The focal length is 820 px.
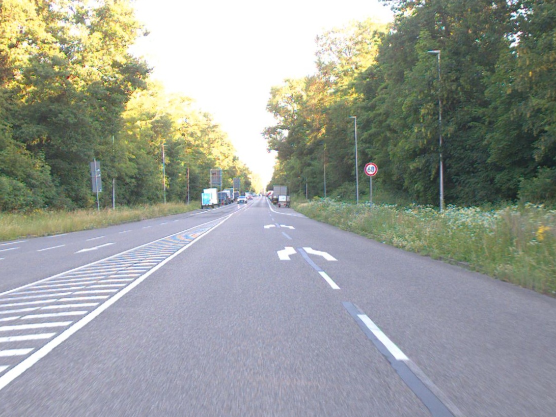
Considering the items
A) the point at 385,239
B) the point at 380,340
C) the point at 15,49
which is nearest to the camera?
the point at 380,340

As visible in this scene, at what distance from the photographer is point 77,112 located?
2314 inches

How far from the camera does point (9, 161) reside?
55148mm

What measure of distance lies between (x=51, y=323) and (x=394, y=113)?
4191 cm

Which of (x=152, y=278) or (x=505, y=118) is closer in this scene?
(x=152, y=278)

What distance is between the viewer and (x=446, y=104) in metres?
42.7

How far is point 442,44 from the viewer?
5084 centimetres

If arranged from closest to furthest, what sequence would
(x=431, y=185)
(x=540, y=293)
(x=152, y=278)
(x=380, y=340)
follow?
(x=380, y=340) → (x=540, y=293) → (x=152, y=278) → (x=431, y=185)

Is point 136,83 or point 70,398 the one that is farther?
point 136,83

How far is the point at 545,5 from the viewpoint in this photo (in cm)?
3522

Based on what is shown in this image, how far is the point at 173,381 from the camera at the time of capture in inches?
279

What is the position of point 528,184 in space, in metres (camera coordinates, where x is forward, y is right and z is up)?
(32.82, 9.97, 0.93)

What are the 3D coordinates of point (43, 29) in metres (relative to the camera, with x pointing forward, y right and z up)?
(58.16, -16.74, 12.12)

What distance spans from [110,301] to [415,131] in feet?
101

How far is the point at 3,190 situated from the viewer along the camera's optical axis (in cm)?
4856

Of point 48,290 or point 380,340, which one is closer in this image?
point 380,340

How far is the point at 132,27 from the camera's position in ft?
195

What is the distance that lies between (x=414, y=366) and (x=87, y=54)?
53.6m

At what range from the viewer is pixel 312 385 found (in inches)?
274

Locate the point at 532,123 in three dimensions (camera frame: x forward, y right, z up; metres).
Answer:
(34.65, 10.75, 3.39)

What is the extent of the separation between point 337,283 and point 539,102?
1749 centimetres

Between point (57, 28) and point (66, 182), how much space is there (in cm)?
1130

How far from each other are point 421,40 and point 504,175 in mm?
11222
